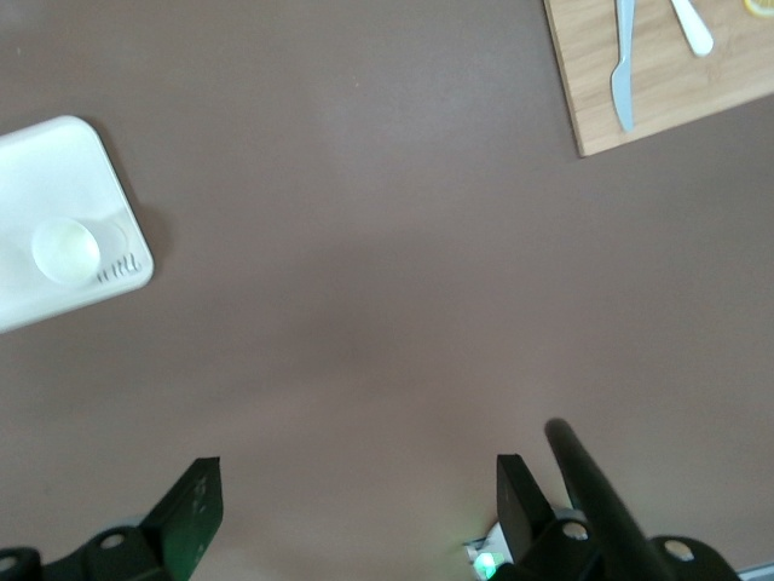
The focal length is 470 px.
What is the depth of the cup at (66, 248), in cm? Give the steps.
Real span: about 7.6 cm
Edges: (66, 219), (66, 285)
Apparent span = 285 - 219 = 66 px
Distance = focal length * real span / apparent span = 470 * 7.6 / 66 = 54.1 cm
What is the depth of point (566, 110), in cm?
57.6
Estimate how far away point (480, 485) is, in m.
0.710
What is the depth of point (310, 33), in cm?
55.2
